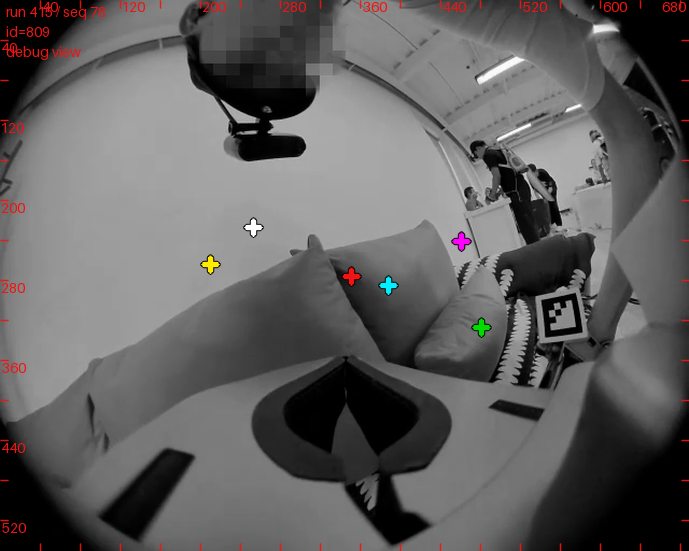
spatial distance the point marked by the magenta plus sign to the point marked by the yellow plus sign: 1584 millimeters.
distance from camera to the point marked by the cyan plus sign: 281 millimeters.
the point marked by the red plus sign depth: 264 millimeters.
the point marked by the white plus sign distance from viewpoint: 392 millimeters.
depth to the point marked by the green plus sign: 207 millimeters.
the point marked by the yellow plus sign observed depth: 323 millimeters.
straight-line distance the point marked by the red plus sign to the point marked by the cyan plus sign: 70 millimeters.
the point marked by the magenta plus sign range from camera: 1173 millimeters.
